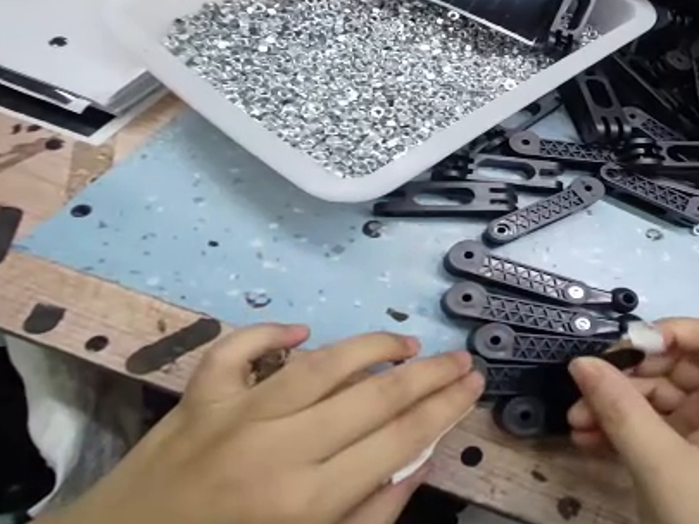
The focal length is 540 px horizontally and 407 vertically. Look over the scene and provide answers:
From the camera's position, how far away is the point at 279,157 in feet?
0.81

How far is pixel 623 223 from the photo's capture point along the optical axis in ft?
0.95

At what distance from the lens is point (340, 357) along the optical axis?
223 millimetres

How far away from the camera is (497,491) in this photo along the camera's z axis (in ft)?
0.88

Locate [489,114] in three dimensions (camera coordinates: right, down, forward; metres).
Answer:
(0.065, -0.096, 0.261)

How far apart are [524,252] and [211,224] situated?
155mm

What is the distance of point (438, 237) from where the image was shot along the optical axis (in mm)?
292

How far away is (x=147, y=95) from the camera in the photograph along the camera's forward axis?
310mm

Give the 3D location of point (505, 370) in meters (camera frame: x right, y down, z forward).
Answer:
(0.068, 0.063, 0.256)

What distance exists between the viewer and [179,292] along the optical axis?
0.29 meters

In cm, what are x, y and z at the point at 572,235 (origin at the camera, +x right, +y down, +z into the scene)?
(11.8, -1.4, 29.0)

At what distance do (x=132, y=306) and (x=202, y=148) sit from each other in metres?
0.10

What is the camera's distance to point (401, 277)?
11.40 inches

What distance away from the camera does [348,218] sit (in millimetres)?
296
